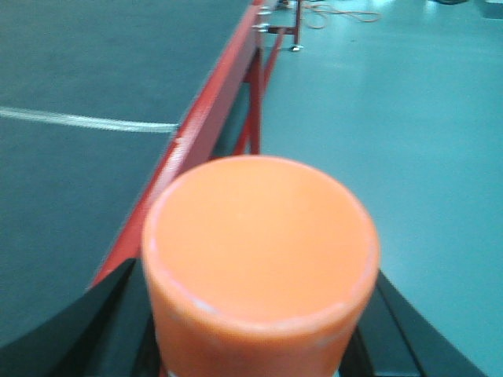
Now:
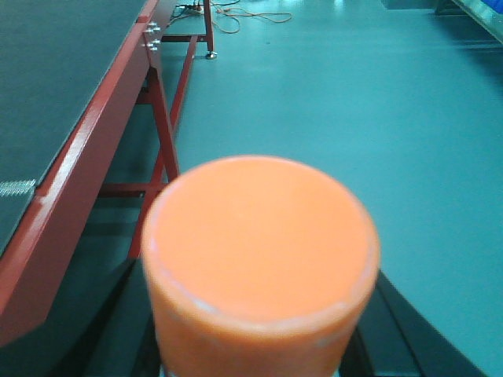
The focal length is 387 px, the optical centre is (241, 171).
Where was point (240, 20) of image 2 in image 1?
[327, 17]
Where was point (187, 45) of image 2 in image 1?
[275, 36]
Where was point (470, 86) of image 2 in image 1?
out of view
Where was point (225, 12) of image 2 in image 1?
[312, 8]
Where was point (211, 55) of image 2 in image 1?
[295, 48]
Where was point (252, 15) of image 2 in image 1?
[340, 12]
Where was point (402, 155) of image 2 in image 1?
[480, 161]
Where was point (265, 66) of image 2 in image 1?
[347, 62]
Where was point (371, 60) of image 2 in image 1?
[459, 66]
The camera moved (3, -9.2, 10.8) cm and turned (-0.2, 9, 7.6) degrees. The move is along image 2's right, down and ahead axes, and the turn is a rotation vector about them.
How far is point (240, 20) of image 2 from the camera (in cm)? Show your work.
Match in image 1: (327, 17)
Lens distortion: small
Without the rotation = (327, 17) rotated by (0.2, -9, -7.6) degrees = (244, 12)
Disparity in y = 12 - 20 = -8 px, too small to triangulate
Depth ≈ 280.6 cm
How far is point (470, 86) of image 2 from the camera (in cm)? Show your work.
Match in image 1: out of view, so can't triangulate
Depth ≈ 212.9 cm
